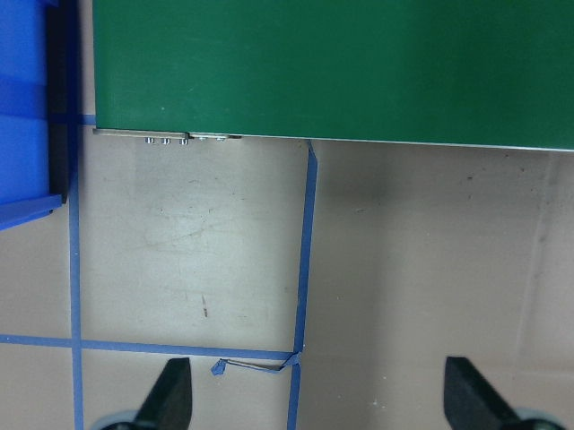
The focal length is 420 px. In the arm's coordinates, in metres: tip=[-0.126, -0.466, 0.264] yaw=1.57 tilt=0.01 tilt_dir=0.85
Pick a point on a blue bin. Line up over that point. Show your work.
Blue bin: pixel (27, 201)
Going straight down, the gripper lands at: (300, 239)
Error right in the image ≈ -0.244 m
Error up in the image ≈ 0.050 m
Image right, in the arm's axes = (cos(yaw), sin(yaw)) = (cos(1.57), sin(1.57)) = (0.001, 1.000)
Image up, in the arm's axes = (-sin(yaw), cos(yaw)) = (-1.000, 0.001)
Move = error right · image right + error up · image up = -0.244 · (0.001, 1.000) + 0.050 · (-1.000, 0.001) = (-0.050, -0.244) m
New position = tip + move = (-0.126, -0.466) + (-0.050, -0.244) = (-0.176, -0.710) m
Length of the move = √((-0.050)² + (-0.244)²) = 0.249 m
Already lined up (within 0.02 m)? 0.249 ≥ 0.02, so no
